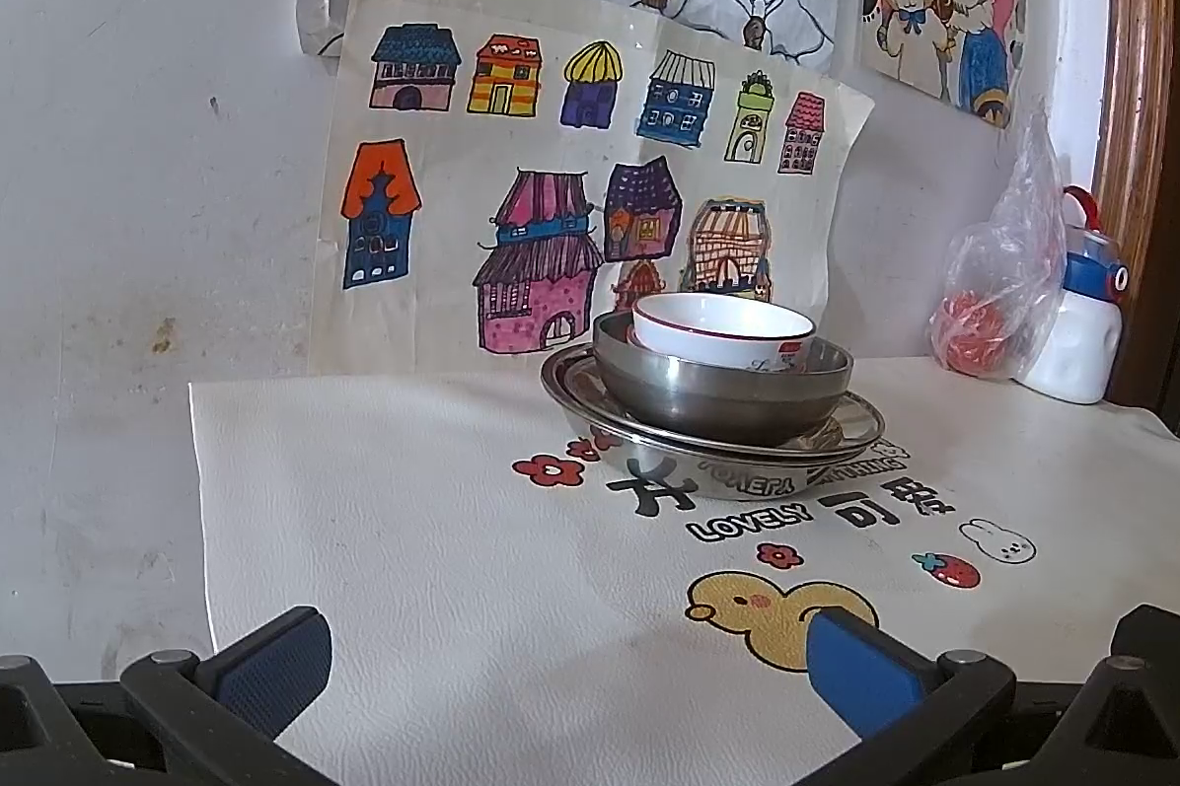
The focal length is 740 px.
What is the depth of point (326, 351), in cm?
39.3
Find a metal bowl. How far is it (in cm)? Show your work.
Location: (678, 394)
Edges: (598, 366), (839, 399)
Size in the image = √((839 − 598)² + (399 − 366)²) = 243 px
True size ≈ 11.0 cm
Distance = focal length × true size / size in the image = 740 × 11.0 / 243 = 33.5 cm
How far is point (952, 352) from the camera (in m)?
0.582
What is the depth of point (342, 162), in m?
0.355
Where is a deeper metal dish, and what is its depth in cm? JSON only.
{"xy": [721, 470], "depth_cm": 30.6}
